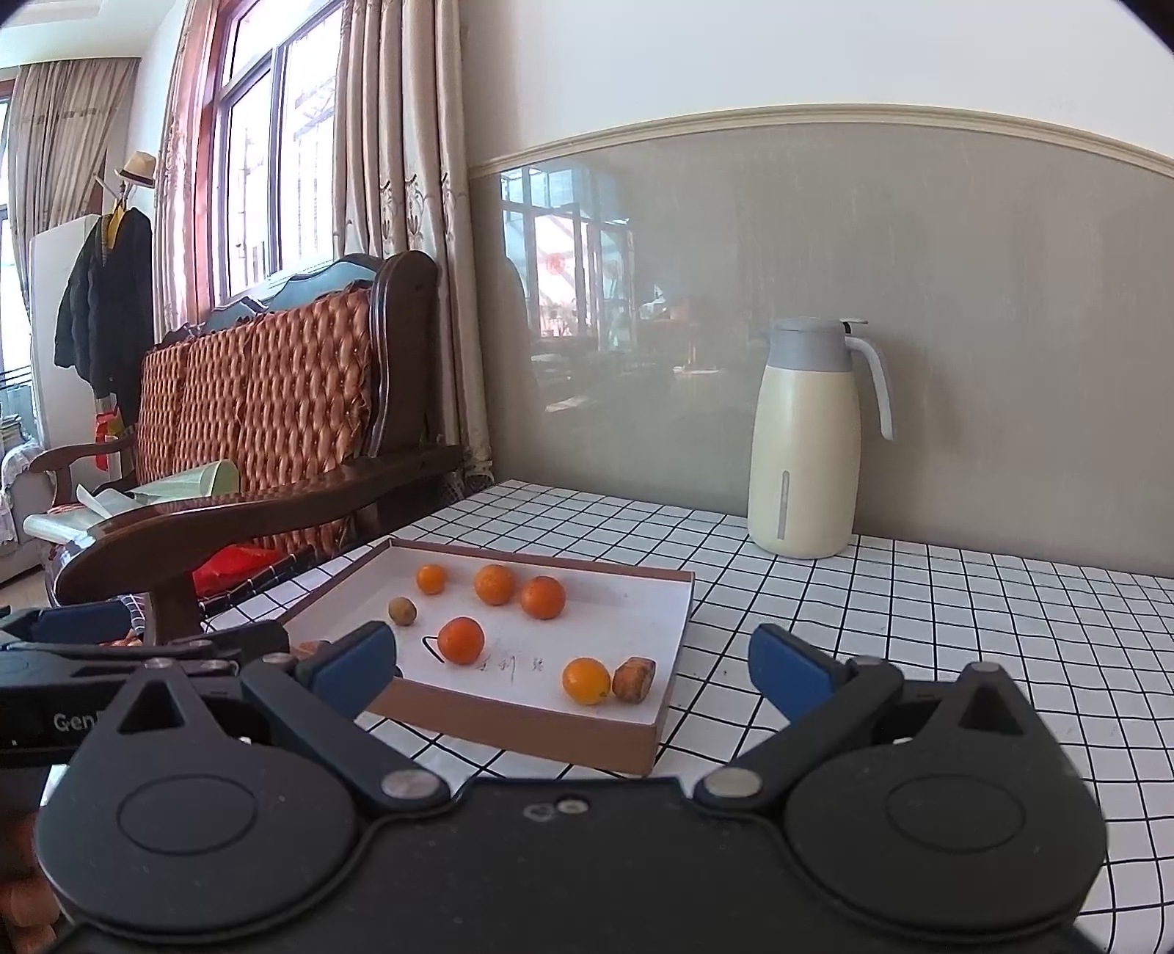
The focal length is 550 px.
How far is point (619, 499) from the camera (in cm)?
82.2
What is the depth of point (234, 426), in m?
1.080
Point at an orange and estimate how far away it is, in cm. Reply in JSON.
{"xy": [462, 637], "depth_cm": 43.2}
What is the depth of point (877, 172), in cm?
52.3
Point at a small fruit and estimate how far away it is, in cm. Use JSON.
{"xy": [585, 677], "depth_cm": 38.3}
